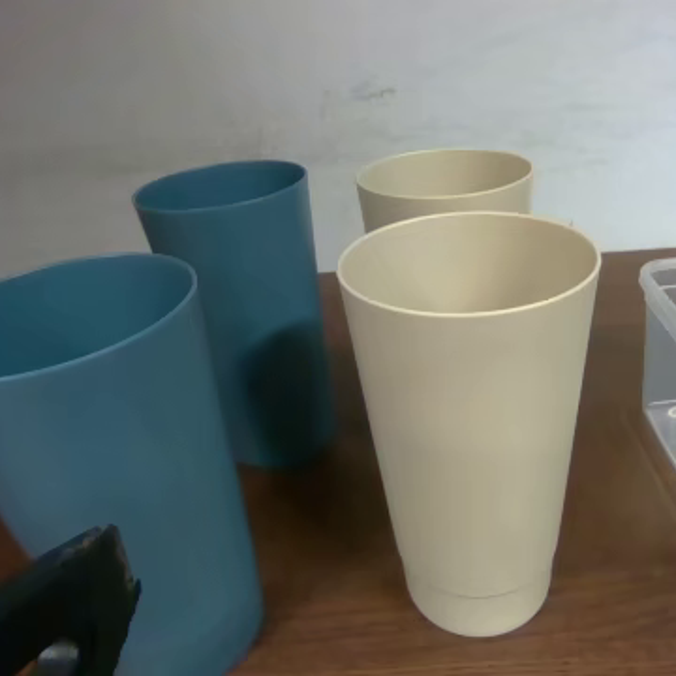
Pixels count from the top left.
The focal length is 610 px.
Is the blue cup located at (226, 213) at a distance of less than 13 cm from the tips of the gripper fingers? nope
